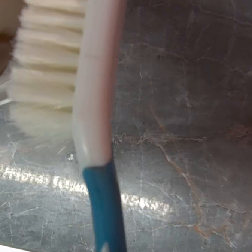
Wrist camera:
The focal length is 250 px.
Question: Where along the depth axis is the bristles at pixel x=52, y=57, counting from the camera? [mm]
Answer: 76 mm

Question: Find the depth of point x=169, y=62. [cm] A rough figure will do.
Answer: 19 cm

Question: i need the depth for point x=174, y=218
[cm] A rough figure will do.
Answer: 20 cm

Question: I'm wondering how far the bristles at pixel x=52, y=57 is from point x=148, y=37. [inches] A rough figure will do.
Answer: 5 in

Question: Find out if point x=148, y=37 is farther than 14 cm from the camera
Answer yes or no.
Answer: yes

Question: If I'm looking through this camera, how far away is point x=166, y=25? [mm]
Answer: 186 mm

